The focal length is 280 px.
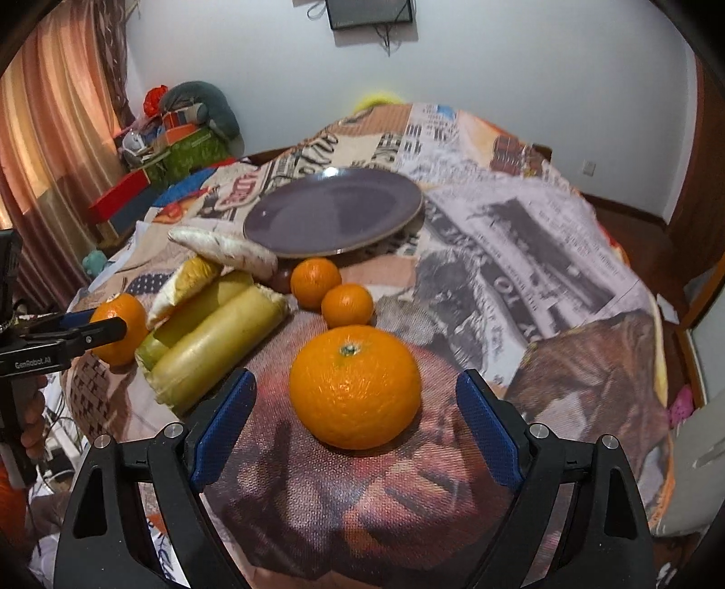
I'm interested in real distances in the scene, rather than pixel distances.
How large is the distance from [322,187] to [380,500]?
1.089 ft

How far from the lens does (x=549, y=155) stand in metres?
0.66

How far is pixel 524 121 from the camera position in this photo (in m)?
1.05

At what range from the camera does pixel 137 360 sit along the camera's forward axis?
15.2cm

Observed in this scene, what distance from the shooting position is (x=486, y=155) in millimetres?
415

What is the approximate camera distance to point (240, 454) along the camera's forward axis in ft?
0.41

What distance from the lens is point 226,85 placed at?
1.18m

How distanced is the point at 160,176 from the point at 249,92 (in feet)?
2.38

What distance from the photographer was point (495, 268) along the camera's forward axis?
0.672 ft

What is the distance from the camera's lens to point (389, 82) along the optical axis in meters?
1.10

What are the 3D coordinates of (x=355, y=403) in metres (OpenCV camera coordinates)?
(0.001, 0.041, 0.108)

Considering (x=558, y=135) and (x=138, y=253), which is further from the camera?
(x=558, y=135)

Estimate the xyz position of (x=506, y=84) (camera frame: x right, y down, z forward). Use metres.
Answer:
(0.767, -1.084, 0.934)

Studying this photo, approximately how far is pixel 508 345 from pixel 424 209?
17.4 cm

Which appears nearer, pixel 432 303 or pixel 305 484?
pixel 305 484

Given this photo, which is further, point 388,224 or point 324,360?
point 388,224

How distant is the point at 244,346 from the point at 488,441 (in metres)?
0.15

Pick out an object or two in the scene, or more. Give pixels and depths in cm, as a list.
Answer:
- empty purple plate (335,212): 29.7 cm
